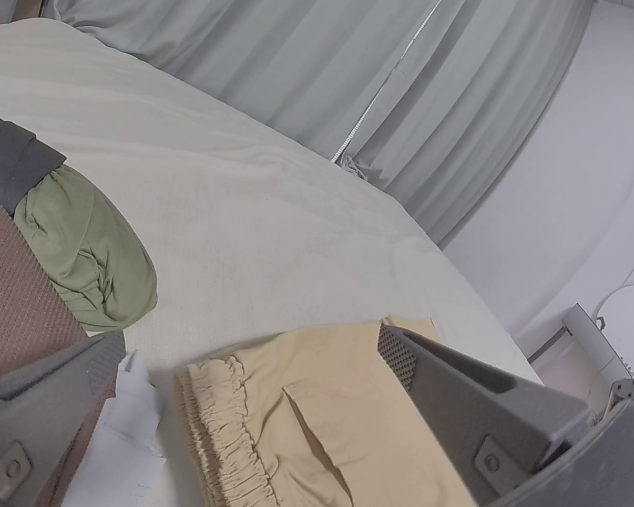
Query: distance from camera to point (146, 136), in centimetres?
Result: 34.6 centimetres
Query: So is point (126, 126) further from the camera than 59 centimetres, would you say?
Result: Nope
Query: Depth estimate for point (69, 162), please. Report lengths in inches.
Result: 8.0 inches
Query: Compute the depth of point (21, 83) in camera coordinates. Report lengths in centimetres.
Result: 19.2 centimetres
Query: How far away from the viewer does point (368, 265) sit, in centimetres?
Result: 56.5 centimetres
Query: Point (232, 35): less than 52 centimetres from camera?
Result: Nope
